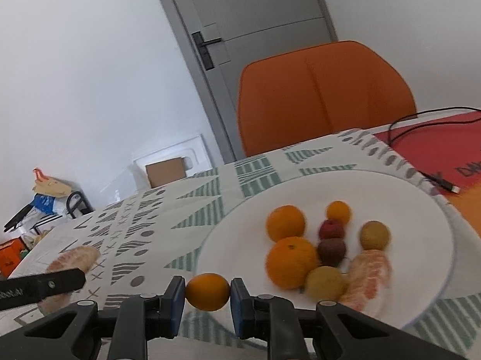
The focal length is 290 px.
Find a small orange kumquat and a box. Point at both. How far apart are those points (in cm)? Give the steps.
Small orange kumquat: at (208, 292), depth ≈ 12.6 cm
Box: at (8, 257), depth ≈ 204.6 cm
Gap across the image ≈ 177.8 cm
Depth gap = 204.6 - 12.6 = 192.0 cm
Distance = √(gap across the image² + depth gap²) = √(177.8² + 192.0²) = 261.7 cm
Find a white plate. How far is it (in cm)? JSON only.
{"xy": [426, 222], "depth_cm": 17.8}
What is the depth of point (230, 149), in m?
1.694
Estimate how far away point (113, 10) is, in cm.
130.2
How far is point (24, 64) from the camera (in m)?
1.441
